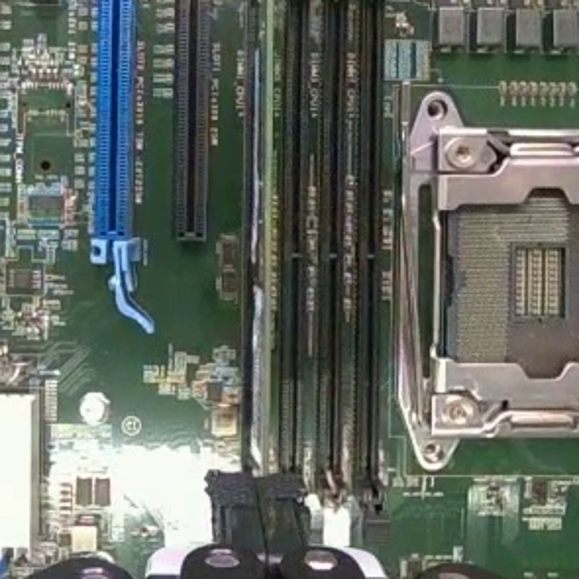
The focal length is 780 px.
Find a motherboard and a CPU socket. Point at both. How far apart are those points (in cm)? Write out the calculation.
Motherboard: at (185, 122), depth ≈ 20.3 cm
CPU socket: at (542, 311), depth ≈ 21.1 cm
Difference across the image ≈ 11.0 cm
Depth difference = 21.1 − 20.3 = 0.8 cm
Straight-line distance = √(difference across the image² + depth difference²) = √(11.0² + 0.8²) = 11.0 cm
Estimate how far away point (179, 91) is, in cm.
20.7
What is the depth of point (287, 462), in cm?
20.9
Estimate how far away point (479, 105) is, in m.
0.214
